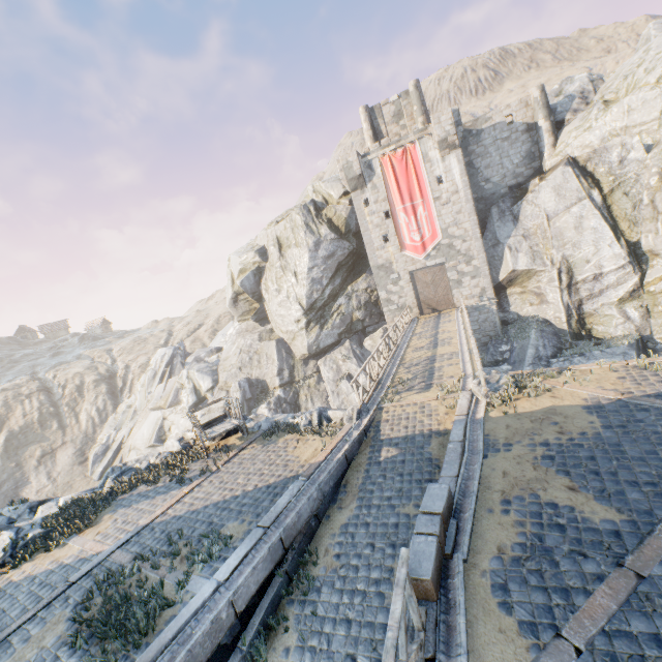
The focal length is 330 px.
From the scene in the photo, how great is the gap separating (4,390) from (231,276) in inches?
1529

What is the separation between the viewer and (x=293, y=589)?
274 inches

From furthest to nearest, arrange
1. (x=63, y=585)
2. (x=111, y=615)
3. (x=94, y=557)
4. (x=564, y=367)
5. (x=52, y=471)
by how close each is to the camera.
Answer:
(x=52, y=471) > (x=564, y=367) > (x=94, y=557) > (x=63, y=585) > (x=111, y=615)

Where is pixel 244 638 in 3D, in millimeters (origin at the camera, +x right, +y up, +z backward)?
(-1566, -5578, -6000)

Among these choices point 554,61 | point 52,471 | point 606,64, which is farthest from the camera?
point 554,61

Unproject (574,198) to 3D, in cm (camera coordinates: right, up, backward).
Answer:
(1697, 926, -2306)

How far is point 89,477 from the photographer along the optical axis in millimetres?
35000

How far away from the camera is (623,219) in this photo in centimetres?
2142

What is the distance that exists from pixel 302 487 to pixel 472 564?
14.6ft

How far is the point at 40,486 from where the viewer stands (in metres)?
34.6

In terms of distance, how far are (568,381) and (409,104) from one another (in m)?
29.9

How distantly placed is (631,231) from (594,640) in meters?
25.5

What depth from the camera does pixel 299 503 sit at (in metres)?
8.05

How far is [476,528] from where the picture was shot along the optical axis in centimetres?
589

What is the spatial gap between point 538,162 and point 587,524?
29.2 metres

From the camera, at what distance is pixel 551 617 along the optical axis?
422 cm

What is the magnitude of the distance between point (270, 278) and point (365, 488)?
2895cm

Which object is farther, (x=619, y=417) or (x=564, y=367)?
(x=564, y=367)

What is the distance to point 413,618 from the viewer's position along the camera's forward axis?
14.1 feet

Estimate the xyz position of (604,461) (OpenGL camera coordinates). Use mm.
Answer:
(5392, -2579, -6523)

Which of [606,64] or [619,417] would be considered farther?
[606,64]

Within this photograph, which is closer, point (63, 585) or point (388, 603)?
point (388, 603)

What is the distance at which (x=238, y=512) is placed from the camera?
8438mm
